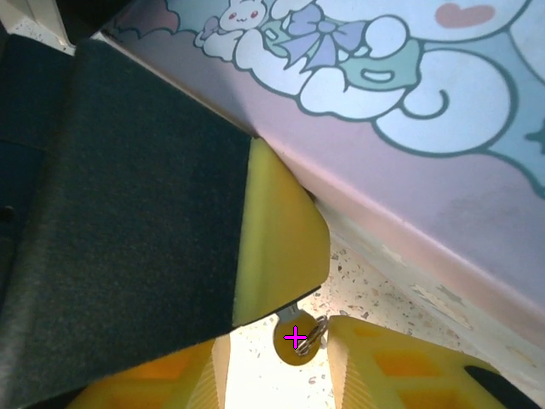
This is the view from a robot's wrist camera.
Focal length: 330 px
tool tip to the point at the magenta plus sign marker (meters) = 0.006
